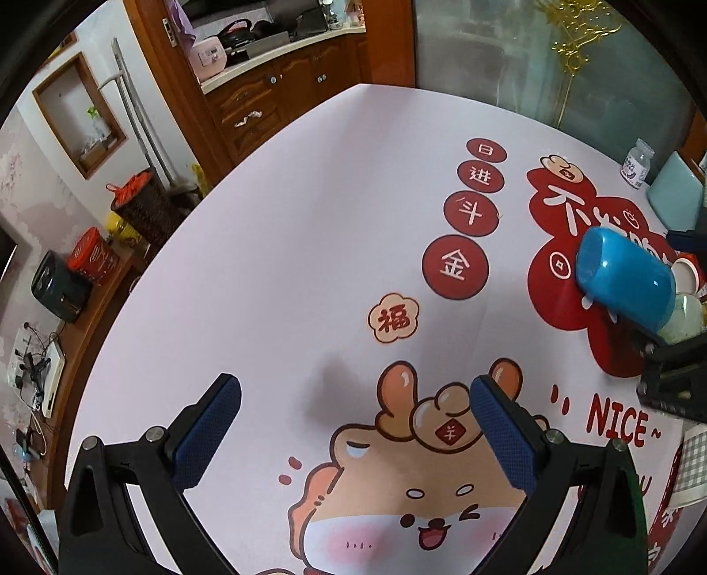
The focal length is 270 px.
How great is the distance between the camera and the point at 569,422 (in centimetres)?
13.5

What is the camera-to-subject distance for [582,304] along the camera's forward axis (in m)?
0.174

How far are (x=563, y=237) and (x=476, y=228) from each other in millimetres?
102

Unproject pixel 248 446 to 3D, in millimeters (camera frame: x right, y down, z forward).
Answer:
(-72, 102, 160)

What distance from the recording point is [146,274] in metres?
0.254

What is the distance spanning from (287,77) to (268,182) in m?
1.315

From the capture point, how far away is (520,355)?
0.544 feet

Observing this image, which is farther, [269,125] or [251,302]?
[269,125]

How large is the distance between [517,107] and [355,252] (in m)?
0.498

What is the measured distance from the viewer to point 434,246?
0.218m

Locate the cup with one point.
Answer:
(623, 283)

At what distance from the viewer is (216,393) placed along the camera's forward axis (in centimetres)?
9.1

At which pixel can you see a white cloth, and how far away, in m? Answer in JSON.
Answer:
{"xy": [287, 265], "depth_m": 0.227}

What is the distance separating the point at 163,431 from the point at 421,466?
0.473 feet

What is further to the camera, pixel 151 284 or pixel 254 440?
pixel 151 284

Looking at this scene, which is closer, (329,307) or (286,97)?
(329,307)

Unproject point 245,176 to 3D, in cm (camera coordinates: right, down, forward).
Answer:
(-13.8, -16.0, 30.7)

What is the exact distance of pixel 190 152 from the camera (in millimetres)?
883

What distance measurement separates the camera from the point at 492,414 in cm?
8.5
